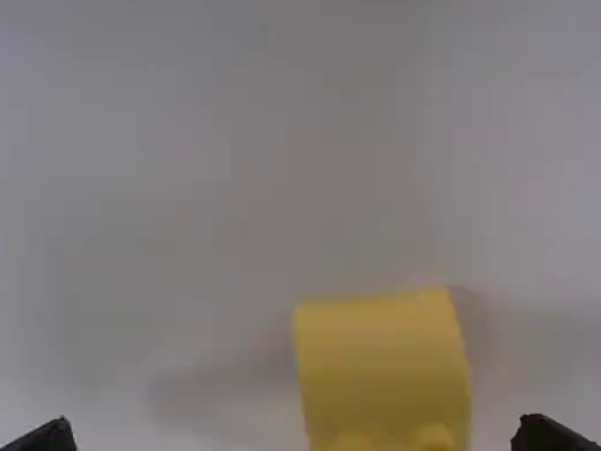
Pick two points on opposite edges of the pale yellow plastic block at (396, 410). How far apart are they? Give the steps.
Real size ≈ 3.0 cm
Edges: (306, 422), (469, 402)
Size in pixels = √((469 - 306)² + (422 - 402)²) = 164 px
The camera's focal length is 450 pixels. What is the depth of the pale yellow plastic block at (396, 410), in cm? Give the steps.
Distance = focal length × real size / size in pixels = 450 × 3.0 / 164 = 8.2 cm
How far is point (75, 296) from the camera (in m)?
0.104
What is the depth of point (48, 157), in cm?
8.9
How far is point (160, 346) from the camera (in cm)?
11.0
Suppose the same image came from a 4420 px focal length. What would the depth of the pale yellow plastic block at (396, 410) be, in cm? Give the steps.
Distance = focal length × real size / size in pixels = 4420 × 3.0 / 164 = 80.9 cm
